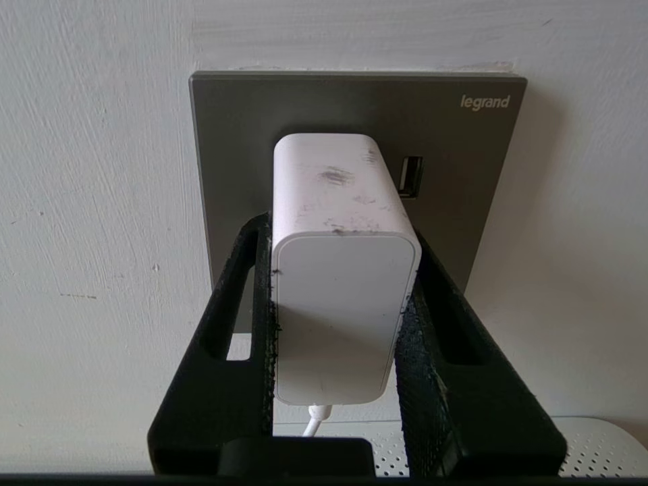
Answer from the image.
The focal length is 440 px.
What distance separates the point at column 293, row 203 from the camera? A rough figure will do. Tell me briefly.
Its depth is about 0.10 m.
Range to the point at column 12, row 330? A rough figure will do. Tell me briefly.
Close to 0.16 m.
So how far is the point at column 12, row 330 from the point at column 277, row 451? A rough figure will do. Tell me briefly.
Around 0.15 m.
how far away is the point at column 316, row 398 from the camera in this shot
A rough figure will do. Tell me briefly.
About 0.12 m.
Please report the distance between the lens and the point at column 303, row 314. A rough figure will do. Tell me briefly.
0.10 m from the camera.
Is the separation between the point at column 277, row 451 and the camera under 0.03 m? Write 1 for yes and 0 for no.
0
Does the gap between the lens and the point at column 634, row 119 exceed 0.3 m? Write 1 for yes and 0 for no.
0
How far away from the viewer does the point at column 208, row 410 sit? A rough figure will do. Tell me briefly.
0.07 m from the camera.
